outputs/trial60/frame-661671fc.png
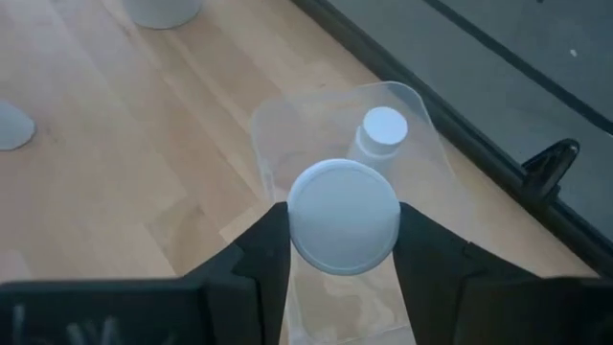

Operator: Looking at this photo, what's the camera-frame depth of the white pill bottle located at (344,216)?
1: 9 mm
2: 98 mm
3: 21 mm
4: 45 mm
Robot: 2
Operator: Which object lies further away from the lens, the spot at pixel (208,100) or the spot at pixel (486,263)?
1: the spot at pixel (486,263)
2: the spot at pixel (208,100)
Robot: 2
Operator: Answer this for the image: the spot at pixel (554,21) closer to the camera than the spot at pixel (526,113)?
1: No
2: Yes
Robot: 1
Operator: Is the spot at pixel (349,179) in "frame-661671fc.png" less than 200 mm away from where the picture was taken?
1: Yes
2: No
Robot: 1
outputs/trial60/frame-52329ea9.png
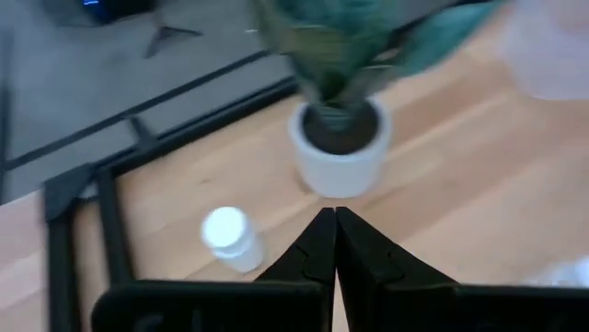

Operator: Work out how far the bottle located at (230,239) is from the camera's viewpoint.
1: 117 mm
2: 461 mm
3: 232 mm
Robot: 3
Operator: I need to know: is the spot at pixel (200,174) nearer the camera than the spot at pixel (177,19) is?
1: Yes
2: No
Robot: 1
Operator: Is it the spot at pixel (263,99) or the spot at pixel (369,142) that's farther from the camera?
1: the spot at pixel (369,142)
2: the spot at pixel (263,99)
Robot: 2
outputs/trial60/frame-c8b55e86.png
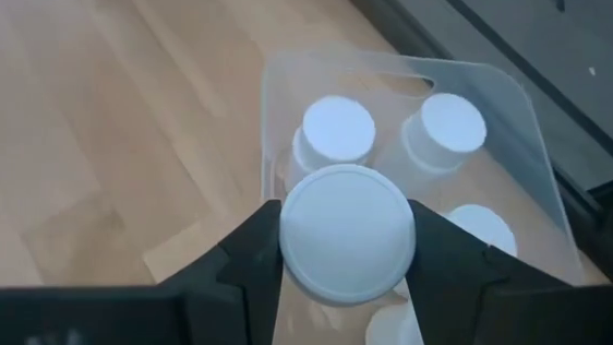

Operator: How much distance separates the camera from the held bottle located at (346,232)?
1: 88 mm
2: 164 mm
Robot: 1
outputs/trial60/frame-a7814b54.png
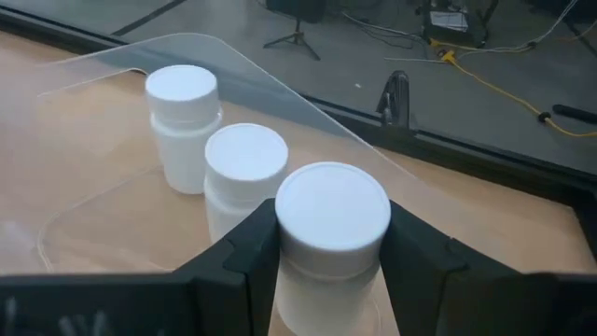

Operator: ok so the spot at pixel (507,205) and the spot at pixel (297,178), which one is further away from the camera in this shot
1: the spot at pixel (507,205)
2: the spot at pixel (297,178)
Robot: 1
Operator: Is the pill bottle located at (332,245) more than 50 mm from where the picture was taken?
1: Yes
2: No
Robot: 1
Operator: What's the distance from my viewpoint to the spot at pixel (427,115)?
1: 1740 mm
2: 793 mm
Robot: 1
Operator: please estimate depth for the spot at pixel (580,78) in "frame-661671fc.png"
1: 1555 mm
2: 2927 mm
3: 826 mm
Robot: 1
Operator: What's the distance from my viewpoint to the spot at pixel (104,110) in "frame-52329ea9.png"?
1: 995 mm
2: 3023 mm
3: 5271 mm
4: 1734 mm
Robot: 4
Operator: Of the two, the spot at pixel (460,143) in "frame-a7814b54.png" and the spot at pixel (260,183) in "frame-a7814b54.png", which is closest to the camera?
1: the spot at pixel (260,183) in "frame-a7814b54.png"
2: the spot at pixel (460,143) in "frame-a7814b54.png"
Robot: 1
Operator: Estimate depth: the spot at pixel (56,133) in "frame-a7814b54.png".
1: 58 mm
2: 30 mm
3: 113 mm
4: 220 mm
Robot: 4
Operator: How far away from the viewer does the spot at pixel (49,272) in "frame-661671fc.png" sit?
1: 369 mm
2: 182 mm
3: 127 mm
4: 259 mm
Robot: 4
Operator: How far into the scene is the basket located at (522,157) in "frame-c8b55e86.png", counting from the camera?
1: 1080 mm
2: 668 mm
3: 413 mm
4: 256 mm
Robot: 4
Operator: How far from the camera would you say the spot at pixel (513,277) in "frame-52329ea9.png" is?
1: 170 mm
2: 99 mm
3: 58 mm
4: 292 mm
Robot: 4
